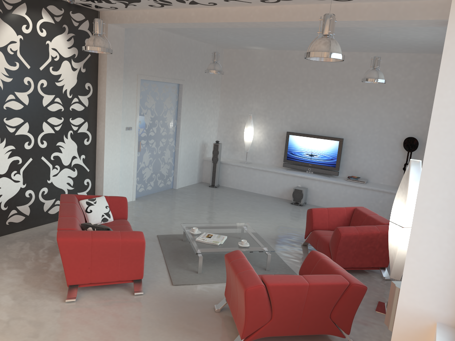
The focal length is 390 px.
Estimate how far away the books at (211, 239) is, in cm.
552.6
